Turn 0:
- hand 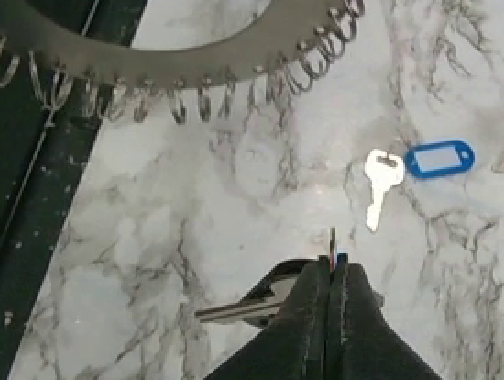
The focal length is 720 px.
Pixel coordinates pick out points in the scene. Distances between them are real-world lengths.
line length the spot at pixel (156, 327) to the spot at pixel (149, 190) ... 3 inches
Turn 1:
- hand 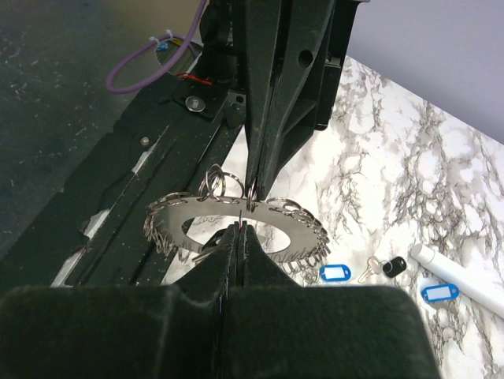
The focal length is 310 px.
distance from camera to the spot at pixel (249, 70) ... 7 inches
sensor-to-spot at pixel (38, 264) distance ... 12 inches
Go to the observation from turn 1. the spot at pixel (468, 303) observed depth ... 19 inches
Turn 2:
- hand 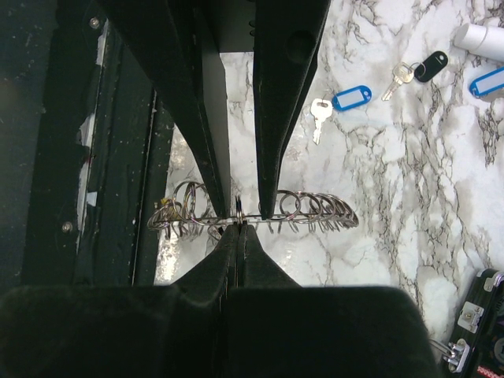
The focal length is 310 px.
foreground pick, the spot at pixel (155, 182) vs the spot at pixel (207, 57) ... The spot at pixel (207, 57)
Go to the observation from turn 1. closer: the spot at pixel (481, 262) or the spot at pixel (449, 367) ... The spot at pixel (449, 367)
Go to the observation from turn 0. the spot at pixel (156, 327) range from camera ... 15 inches
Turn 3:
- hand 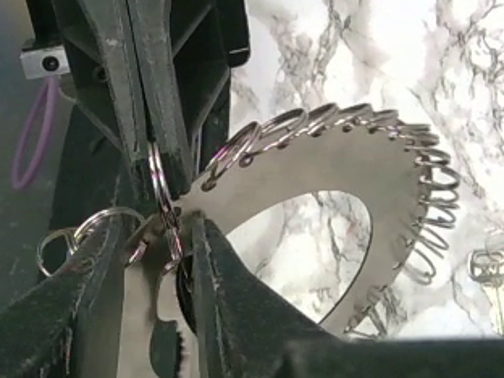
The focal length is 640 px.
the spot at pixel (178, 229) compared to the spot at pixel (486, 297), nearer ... The spot at pixel (178, 229)
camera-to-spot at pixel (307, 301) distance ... 16 inches
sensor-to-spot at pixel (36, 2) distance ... 8 inches
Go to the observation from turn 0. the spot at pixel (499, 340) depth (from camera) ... 16 inches
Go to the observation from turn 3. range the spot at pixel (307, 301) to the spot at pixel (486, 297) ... 4 inches
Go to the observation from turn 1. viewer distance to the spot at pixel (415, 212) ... 21 inches
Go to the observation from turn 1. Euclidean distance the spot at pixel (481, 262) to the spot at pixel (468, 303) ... 4 inches
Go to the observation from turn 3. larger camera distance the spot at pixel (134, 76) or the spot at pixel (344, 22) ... The spot at pixel (344, 22)
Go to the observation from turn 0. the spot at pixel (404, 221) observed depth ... 17 inches
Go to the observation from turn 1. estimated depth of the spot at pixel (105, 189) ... 15 inches
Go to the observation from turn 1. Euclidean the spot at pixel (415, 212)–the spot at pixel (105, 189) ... 19 inches
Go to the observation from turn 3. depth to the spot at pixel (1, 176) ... 22 inches
